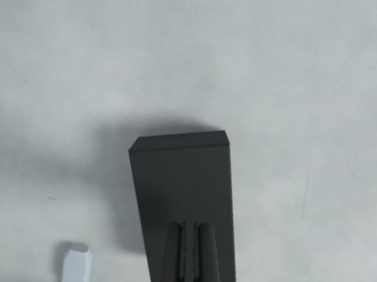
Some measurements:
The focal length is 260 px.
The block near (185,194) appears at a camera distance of 12.3 centimetres.
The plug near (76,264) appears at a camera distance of 15.7 centimetres.
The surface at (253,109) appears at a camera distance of 13.3 centimetres.
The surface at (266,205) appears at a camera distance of 15.0 centimetres.
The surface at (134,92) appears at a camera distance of 13.2 centimetres.
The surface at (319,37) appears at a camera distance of 12.2 centimetres.
